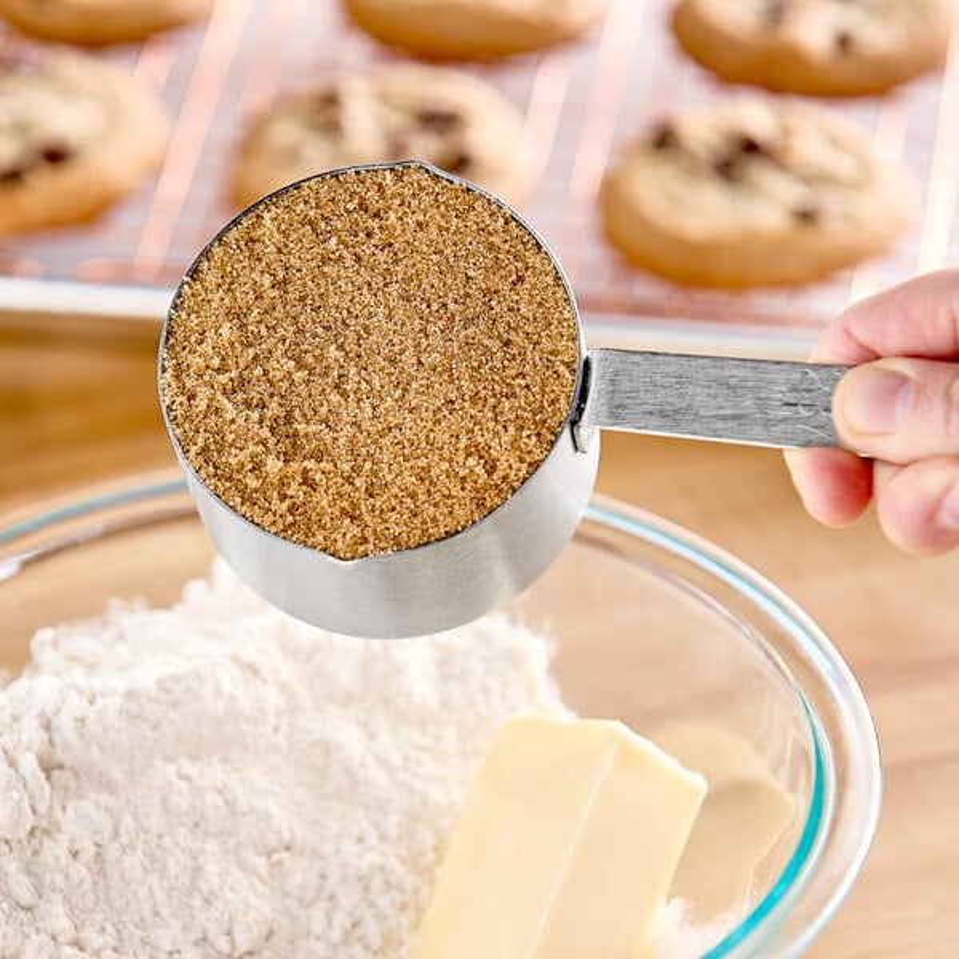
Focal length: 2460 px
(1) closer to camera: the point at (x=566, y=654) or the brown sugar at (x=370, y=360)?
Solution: the brown sugar at (x=370, y=360)
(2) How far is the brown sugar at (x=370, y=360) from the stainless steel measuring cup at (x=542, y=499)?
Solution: approx. 4.2cm
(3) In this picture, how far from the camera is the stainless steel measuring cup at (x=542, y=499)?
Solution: approx. 46.4cm
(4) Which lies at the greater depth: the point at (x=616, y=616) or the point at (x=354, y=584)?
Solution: the point at (x=616, y=616)
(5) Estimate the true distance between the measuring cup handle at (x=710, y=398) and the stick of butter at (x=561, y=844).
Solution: approx. 10.0cm
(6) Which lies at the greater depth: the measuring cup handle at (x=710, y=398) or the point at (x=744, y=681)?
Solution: the point at (x=744, y=681)
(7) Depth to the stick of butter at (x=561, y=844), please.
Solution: approx. 49.1cm
